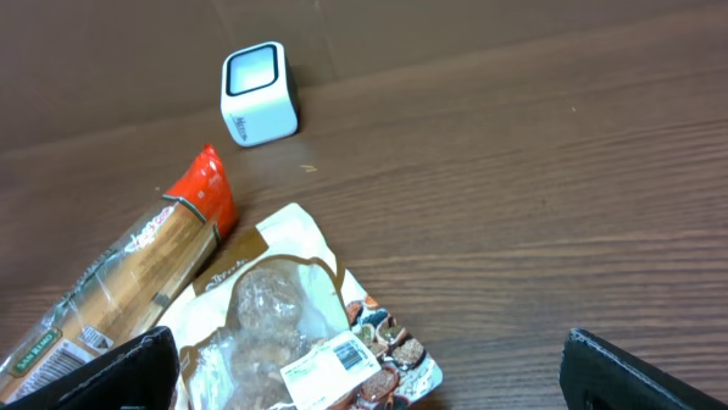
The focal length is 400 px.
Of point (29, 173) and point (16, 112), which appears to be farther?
point (16, 112)

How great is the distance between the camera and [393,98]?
20.47 inches

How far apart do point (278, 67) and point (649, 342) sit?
46.7 cm

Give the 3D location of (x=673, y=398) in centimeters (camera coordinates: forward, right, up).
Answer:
(6.2, 4.9, -3.1)

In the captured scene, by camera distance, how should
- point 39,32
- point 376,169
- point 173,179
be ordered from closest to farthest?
point 376,169 < point 173,179 < point 39,32

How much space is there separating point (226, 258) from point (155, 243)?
5.8 centimetres

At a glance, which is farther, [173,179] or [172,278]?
[173,179]

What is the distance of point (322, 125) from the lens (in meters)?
0.518

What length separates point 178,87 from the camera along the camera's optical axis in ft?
2.218

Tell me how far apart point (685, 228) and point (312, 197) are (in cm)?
30.6

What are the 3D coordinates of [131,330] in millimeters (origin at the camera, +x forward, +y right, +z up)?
(297, -175, -94)

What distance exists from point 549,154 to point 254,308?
282 mm

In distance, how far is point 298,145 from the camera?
1.618 feet

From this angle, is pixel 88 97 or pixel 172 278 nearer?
pixel 172 278

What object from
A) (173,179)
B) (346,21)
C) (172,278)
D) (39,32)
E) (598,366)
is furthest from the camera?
(39,32)

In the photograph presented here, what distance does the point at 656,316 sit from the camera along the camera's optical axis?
0.228 metres

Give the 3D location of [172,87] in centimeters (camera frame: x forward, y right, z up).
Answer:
(67.8, -32.8, 20.2)

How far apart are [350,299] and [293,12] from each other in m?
0.462

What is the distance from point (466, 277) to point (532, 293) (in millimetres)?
45

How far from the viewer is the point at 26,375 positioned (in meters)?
0.251

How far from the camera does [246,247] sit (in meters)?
0.344

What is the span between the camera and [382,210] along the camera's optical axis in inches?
14.17

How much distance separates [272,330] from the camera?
261 millimetres
